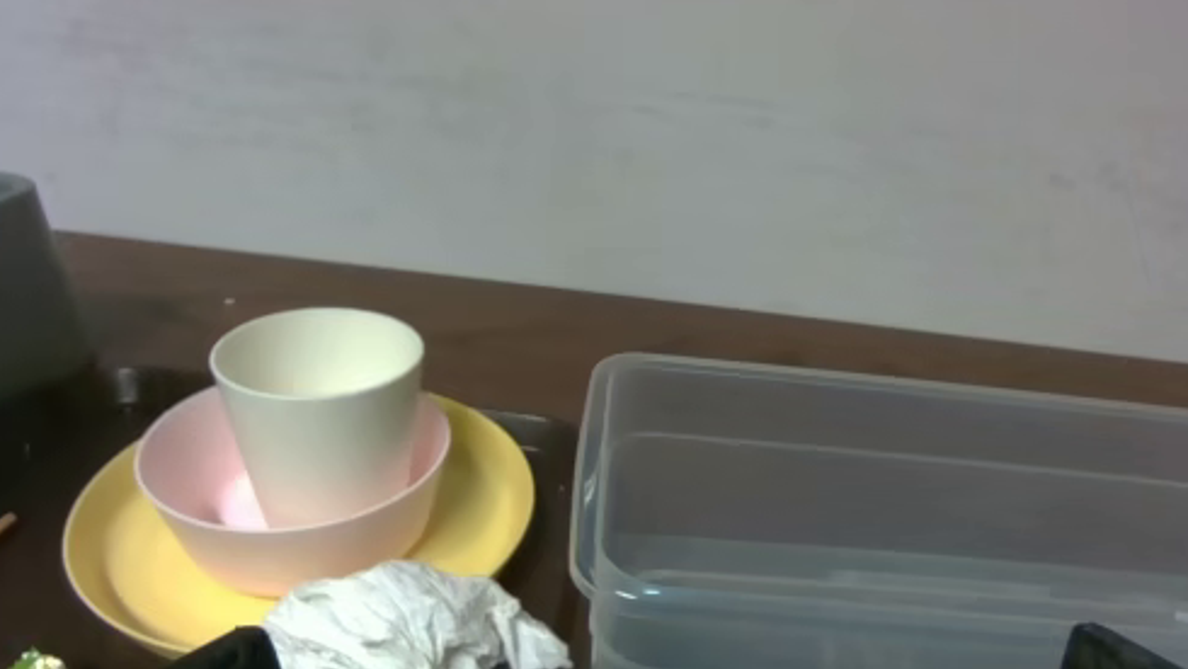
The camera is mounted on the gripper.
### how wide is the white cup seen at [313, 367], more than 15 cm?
No

